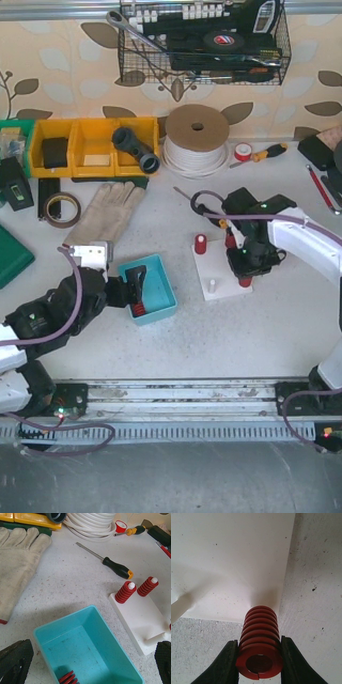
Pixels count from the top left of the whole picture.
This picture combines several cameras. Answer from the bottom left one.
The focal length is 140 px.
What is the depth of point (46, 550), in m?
0.373
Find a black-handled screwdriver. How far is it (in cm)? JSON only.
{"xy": [117, 568], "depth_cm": 40.0}
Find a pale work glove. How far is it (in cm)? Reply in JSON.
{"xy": [6, 566], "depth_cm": 28.3}
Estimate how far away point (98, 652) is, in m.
0.271
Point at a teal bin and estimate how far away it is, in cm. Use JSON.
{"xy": [63, 619], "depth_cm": 21.8}
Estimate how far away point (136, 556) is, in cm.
50.6
